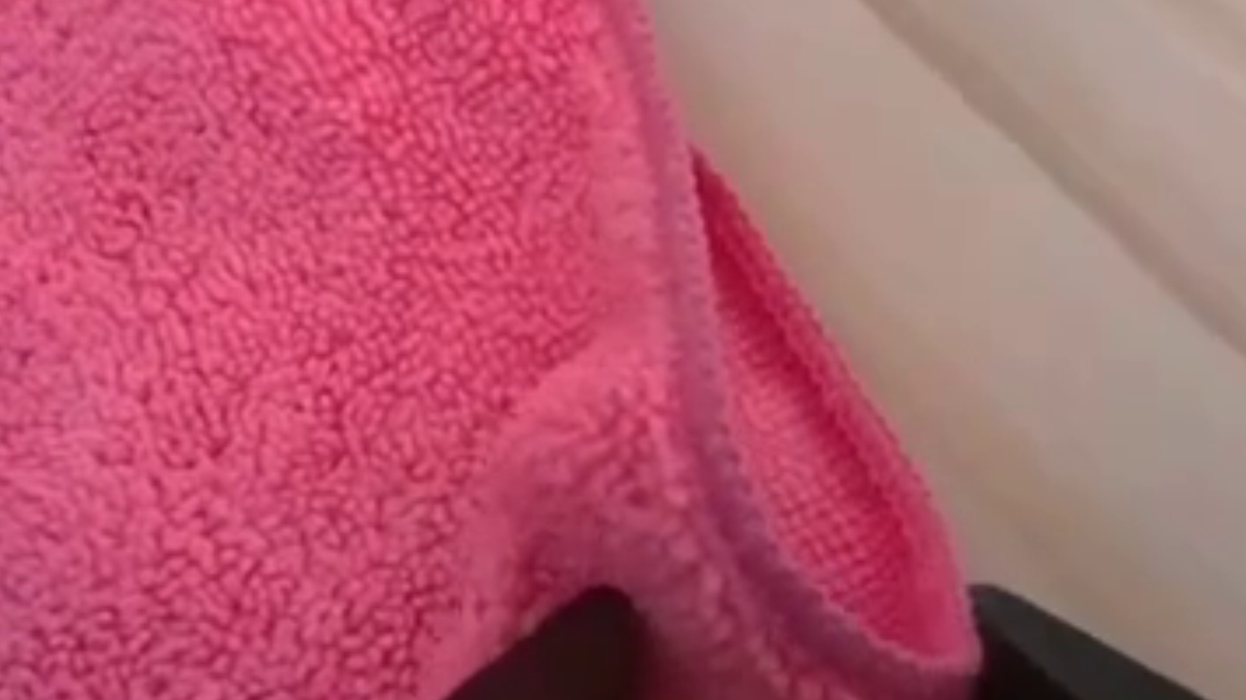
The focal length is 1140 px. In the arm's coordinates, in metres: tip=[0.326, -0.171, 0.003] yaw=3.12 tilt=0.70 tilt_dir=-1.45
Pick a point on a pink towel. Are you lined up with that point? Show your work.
Pink towel: at (201, 253)
Spot straight below the gripper: (818, 625)
Error right in the image ≈ -0.071 m
Error up in the image ≈ 0.044 m
Image right, in the arm's axes = (cos(yaw), sin(yaw)) = (cos(3.12), sin(3.12)) = (-1.000, 0.022)
Image up, in the arm's axes = (-sin(yaw), cos(yaw)) = (-0.022, -1.000)
Move = error right × image right + error up × image up = -0.071 × (-1.000, 0.022) + 0.044 × (-0.022, -1.000) = (0.070, -0.046) m
Target = tip + move = (0.326, -0.171) + (0.070, -0.046) = (0.396, -0.217) m
Distance to move = √(0.070² + (-0.046)²) = 0.084 m
Lined up (within 0.02 m)? 0.084 ≥ 0.02, so no
